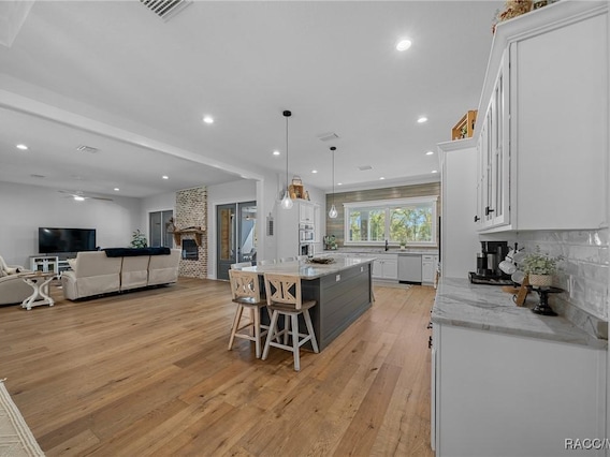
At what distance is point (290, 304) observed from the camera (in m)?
2.68

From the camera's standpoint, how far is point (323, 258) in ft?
14.1

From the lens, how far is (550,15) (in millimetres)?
1169

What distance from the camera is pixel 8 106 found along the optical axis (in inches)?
100

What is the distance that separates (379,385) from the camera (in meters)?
2.22

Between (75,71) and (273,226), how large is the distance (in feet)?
13.7

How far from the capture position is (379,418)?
1.82 m

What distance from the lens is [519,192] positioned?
4.22 feet

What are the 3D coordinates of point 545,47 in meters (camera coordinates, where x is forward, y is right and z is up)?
(1.21, 1.09, 0.82)

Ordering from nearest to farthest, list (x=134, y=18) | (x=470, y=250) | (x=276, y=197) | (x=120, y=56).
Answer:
(x=134, y=18), (x=120, y=56), (x=470, y=250), (x=276, y=197)

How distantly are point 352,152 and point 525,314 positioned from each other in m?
4.00

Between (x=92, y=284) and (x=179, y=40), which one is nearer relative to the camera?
(x=179, y=40)

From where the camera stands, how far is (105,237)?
922 cm

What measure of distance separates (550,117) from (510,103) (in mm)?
181

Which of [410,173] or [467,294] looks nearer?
[467,294]

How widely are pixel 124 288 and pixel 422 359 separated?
5895mm

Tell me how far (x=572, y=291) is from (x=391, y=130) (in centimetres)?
311

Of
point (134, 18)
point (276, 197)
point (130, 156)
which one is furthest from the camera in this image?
point (276, 197)

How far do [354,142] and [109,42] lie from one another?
3324 mm

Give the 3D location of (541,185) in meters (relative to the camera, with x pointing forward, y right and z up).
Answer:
(1.23, 1.09, 0.20)

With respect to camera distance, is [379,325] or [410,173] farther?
[410,173]

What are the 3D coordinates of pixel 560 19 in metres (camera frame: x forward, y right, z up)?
(1.17, 1.11, 0.91)

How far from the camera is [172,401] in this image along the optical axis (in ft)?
6.49
